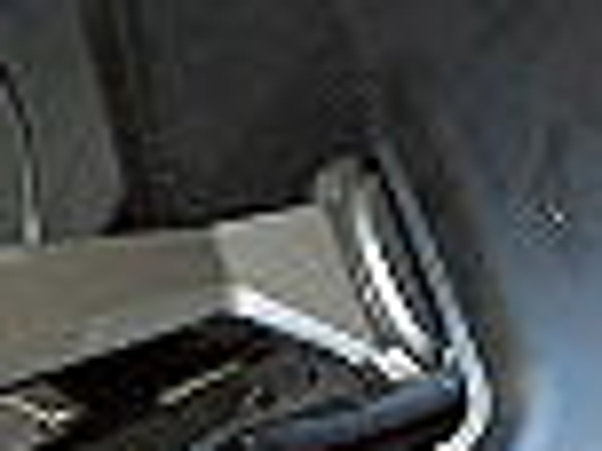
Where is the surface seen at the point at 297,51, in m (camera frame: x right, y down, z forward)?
(-0.001, -0.115, 0.466)

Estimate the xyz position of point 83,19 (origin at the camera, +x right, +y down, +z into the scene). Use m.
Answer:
(-0.152, -0.147, 0.524)

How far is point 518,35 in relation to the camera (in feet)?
1.234

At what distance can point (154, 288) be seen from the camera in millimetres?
223

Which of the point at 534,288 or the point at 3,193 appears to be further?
the point at 3,193

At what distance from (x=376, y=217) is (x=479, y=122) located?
3.57 inches

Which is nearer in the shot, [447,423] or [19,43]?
[447,423]

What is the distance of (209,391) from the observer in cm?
24.6

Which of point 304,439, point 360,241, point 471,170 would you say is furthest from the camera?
point 304,439

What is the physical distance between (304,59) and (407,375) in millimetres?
225

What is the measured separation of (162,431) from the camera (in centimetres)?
22.0

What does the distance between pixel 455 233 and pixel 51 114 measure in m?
0.307

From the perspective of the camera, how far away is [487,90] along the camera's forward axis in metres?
0.382

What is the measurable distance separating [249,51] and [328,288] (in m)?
0.239

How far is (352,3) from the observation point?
0.436 metres

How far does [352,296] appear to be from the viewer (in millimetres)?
314

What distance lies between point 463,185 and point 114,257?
22.6cm

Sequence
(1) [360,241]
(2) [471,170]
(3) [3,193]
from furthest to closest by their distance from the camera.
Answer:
(3) [3,193] > (2) [471,170] > (1) [360,241]

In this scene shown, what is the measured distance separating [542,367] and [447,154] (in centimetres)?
13.0

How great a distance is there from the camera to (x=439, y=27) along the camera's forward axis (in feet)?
1.313

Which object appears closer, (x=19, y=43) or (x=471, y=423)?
(x=471, y=423)

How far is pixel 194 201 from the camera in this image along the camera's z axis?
492mm

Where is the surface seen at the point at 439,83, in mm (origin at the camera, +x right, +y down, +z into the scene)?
(81, -82, 396)
